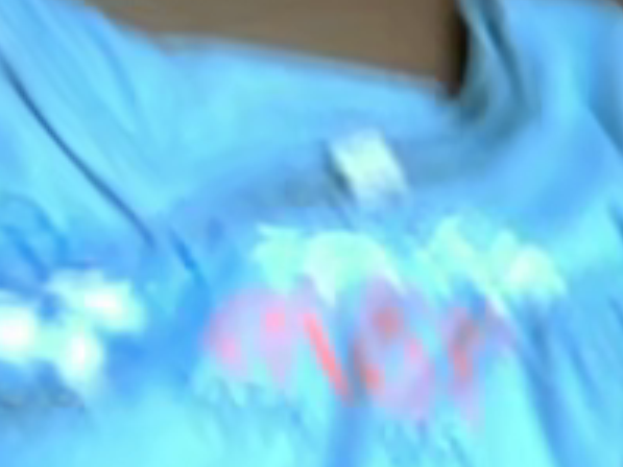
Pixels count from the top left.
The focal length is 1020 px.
Tell me how far into the scene point (x=605, y=246) sits, measured from the camera.
Options: 21.3 in | 35.1 in | 12.9 in
21.3 in
How far is point (x=67, y=246) from me, looking through this camera?
Options: 8.0 in | 17.3 in | 37.1 in
17.3 in
What distance is point (x=336, y=208) from the camera at?
Options: 19.3 in | 13.0 in
19.3 in
how far is point (x=336, y=208) from point (x=180, y=183) in real life
Options: 0.8 in | 3.0 in | 1.5 in | 0.4 in
3.0 in
If I'm looking through this camera, how far away is point (x=180, y=183)?
Options: 9.1 in | 18.2 in | 4.5 in | 36.8 in
18.2 in
In this picture, how far from the camera is point (x=449, y=333)?
Options: 19.7 in | 9.9 in | 39.4 in
19.7 in
